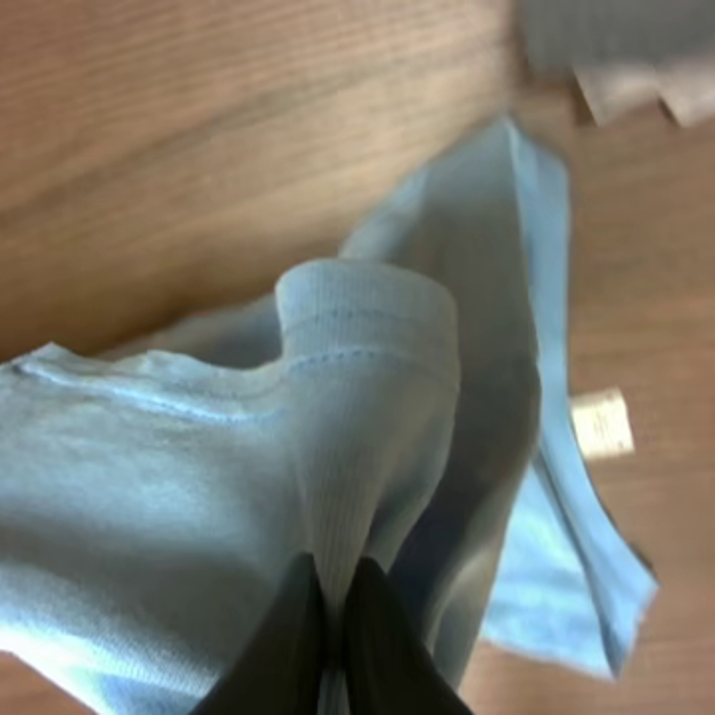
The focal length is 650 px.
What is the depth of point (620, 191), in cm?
25.3
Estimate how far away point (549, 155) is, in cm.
25.4
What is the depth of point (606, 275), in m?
0.265
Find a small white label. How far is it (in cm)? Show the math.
Location: (600, 414)
Edges: (574, 431), (628, 420)
Apparent size = sqrt((628 - 574)**2 + (431 - 420)**2) = 55 px
True size ~ 2.4 cm
Depth = focal length * true size / apparent size = 650 * 2.4 / 55 = 28.4 cm
